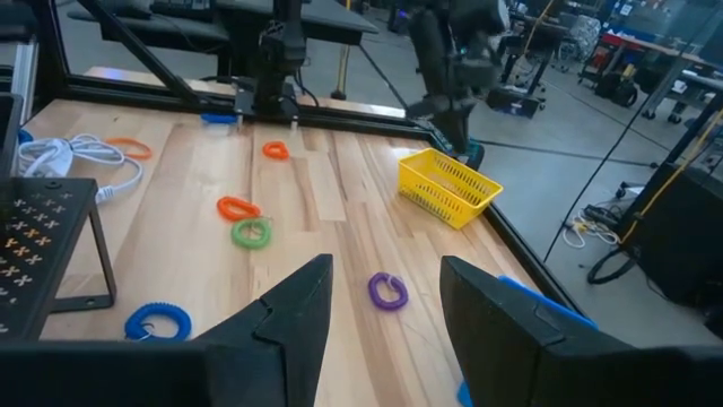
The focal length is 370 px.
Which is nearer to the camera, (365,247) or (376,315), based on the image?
(376,315)

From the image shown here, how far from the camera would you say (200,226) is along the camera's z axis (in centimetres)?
45.4

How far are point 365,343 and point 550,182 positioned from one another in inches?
115.74

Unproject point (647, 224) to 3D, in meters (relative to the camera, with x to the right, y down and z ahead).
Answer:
(1.666, 0.108, 2.085)

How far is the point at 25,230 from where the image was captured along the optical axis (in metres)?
0.221

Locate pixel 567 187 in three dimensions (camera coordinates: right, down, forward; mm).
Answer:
(1659, -146, 2884)

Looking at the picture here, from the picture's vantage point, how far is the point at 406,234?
537 millimetres

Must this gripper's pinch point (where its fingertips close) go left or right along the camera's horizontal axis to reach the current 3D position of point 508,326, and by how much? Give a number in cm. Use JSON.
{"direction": "right", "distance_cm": 1.8}

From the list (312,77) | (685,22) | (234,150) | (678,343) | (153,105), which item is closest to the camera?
(234,150)

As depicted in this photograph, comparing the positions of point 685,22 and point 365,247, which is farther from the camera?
point 685,22

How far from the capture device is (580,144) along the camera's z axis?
383.9cm

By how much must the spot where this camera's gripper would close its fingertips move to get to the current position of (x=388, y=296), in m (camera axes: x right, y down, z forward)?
(0.025, 0.089, 0.322)

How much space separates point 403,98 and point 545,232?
1.981m

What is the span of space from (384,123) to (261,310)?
797mm

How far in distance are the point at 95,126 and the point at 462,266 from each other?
0.679m

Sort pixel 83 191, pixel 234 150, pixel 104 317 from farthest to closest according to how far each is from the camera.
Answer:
pixel 234 150
pixel 104 317
pixel 83 191

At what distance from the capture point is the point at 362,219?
544 millimetres

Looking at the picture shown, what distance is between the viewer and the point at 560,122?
14.127ft

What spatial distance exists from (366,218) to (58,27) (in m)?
0.587

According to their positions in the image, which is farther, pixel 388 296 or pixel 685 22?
pixel 685 22

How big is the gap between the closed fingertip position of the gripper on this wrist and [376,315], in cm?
31.3

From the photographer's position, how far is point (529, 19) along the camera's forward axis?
3734mm

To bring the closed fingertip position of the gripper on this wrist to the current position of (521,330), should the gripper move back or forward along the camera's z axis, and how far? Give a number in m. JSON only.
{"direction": "back", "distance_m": 0.044}

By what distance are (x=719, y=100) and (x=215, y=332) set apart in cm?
346.4

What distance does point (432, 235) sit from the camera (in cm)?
54.9

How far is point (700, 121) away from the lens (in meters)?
2.525

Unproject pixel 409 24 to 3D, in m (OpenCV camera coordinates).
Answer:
(0.074, -0.260, 0.524)
